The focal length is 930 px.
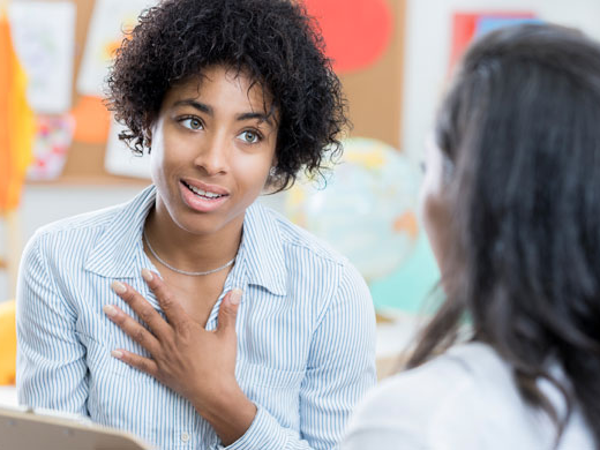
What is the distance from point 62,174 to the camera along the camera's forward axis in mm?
3316

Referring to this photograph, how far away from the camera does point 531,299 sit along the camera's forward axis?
66 centimetres

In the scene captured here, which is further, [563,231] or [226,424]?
[226,424]

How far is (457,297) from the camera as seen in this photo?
712 millimetres

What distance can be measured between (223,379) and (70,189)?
7.69 feet

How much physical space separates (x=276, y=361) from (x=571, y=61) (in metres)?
0.66

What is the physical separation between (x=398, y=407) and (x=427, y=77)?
3.19 meters

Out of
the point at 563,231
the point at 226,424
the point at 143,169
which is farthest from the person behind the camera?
the point at 143,169

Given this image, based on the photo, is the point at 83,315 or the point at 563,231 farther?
the point at 83,315

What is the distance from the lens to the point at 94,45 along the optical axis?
327 cm

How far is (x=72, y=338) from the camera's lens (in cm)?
119

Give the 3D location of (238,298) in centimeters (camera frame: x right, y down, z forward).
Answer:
(-8, 9, 119)

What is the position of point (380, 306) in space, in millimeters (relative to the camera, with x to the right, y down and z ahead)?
(277, 281, 3228)

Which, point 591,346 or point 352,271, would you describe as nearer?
point 591,346

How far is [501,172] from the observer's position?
655 millimetres

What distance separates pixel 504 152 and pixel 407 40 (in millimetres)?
3157

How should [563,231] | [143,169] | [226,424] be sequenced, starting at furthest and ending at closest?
[143,169]
[226,424]
[563,231]

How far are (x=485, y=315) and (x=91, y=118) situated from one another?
2.82m

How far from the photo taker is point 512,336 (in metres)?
0.67

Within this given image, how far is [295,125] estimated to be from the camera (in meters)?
1.23

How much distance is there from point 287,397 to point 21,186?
200 cm

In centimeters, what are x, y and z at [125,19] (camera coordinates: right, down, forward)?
(-62, -73, 327)

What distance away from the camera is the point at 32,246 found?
47.1 inches
